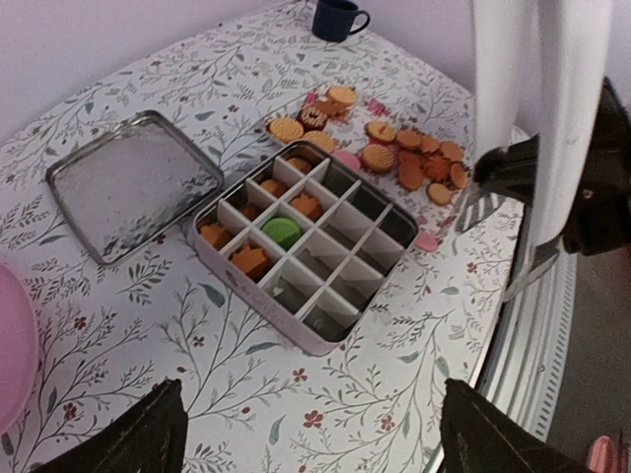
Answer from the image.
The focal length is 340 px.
1. whats the distance gripper tips -> the grey divided box at (306,236)
Measure in centimetres. A rough figure will do.
24 cm.
2. whats the distance gripper tips -> the green cookie at (283,232)
Measure in centimetres. A rough figure will do.
25 cm.
